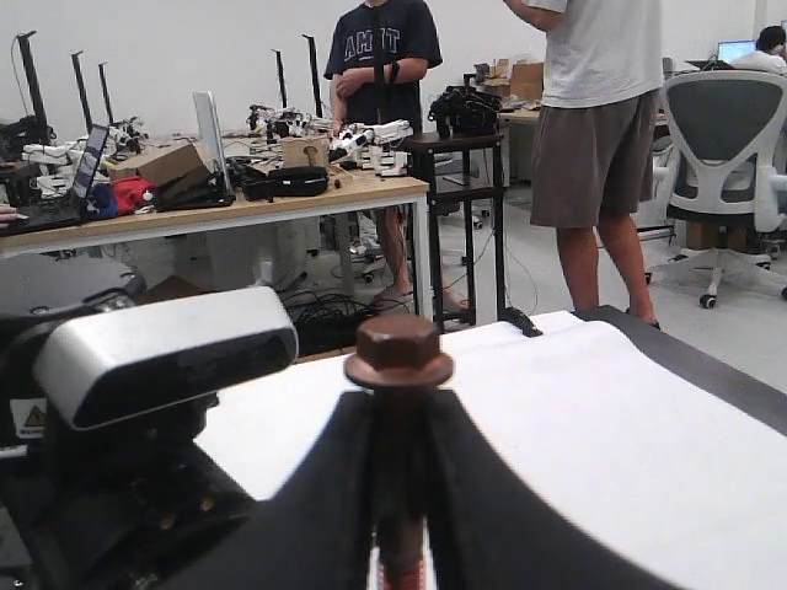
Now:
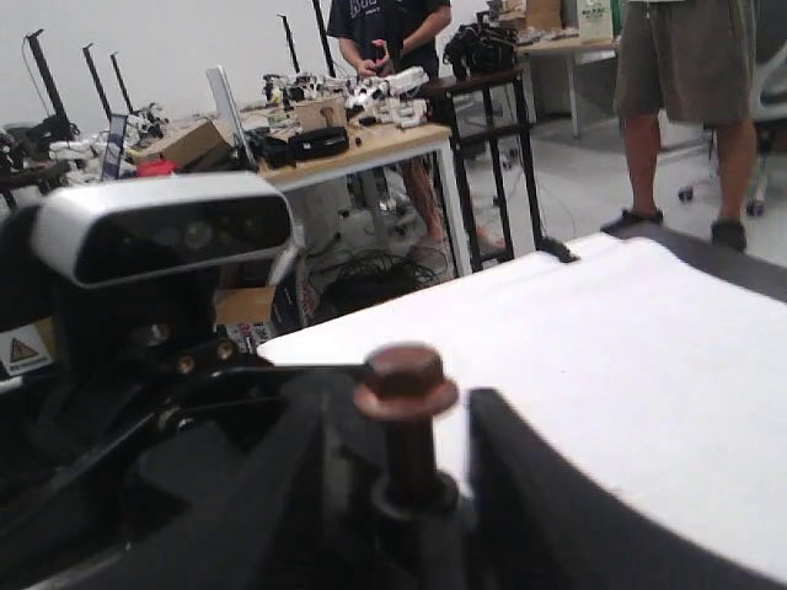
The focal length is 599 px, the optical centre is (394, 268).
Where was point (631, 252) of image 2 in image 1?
[591, 333]
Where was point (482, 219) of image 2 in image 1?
[449, 277]
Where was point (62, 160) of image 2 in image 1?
[33, 162]
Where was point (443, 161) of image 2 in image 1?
[418, 215]
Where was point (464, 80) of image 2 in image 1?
[446, 139]
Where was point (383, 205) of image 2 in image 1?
[352, 250]
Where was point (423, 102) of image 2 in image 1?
[405, 154]
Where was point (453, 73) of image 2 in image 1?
[436, 130]
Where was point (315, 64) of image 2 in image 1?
[303, 102]
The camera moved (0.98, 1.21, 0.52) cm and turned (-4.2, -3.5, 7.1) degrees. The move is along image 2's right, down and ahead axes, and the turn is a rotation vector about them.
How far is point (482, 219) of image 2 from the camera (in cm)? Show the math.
Same point in image 1: (449, 277)
Lens distortion: small
Without the rotation = (449, 277) rotated by (4.2, 3.5, -7.1) degrees = (484, 224)
Shift in y = 224 - 219 = 5 px, too small to triangulate
Depth by eye ≈ 304.5 cm
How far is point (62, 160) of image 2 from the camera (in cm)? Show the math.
Same point in image 1: (33, 162)
Lens distortion: small
Without the rotation = (33, 162) rotated by (4.2, 3.5, -7.1) degrees = (64, 163)
Shift in y = 163 - 160 = 3 px, too small to triangulate
Depth by eye ≈ 226.4 cm
